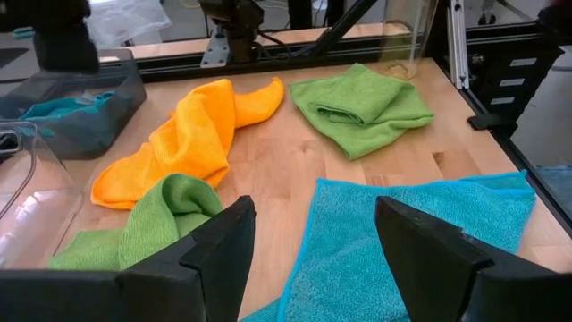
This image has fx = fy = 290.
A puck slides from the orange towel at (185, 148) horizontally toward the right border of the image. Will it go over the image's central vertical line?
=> Yes
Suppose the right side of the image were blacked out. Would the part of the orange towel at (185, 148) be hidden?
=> No
